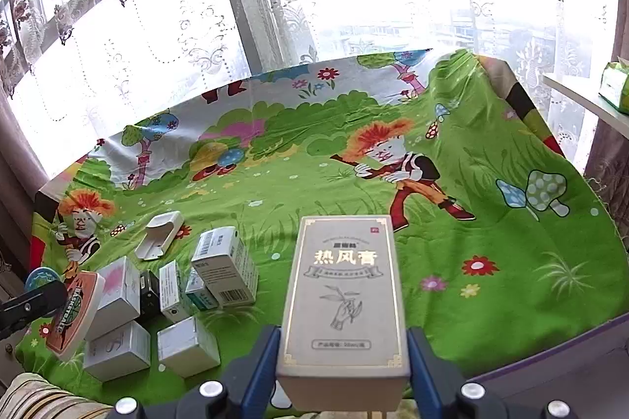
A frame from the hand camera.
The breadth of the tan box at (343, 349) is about 2.0in.
